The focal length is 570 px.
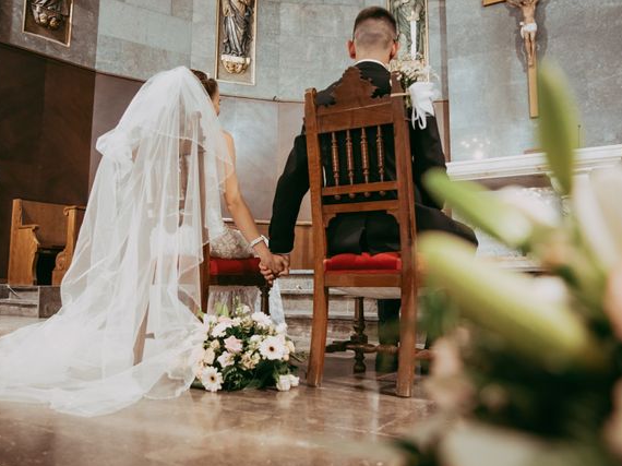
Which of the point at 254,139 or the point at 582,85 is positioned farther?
the point at 254,139

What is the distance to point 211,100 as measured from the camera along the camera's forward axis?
10.5ft

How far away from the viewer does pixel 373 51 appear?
2997 millimetres

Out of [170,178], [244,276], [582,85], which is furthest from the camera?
[582,85]

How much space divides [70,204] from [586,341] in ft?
29.5

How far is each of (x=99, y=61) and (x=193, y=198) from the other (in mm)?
7008

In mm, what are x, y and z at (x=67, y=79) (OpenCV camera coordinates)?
(-3657, -2307, 8514)

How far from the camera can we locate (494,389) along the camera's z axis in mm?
379

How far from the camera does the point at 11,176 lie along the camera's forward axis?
791 cm

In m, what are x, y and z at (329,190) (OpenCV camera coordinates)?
(0.08, -0.20, 2.65)

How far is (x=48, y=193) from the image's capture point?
326 inches

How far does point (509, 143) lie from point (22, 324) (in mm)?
6398

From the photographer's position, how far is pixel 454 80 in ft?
27.5

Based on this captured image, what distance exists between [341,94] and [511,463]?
2.44 m

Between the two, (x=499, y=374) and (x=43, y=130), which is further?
(x=43, y=130)

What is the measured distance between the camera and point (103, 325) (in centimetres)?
274

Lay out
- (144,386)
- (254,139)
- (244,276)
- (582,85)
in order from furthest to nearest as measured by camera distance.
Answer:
(254,139) > (582,85) > (244,276) > (144,386)

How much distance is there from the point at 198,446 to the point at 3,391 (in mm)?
1100

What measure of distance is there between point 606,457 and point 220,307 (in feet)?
8.68

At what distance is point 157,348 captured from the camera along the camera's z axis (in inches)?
105

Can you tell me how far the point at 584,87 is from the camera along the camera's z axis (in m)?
7.47

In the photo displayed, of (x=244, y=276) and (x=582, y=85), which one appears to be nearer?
(x=244, y=276)

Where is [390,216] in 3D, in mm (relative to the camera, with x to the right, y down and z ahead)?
(368, -76, 2660)
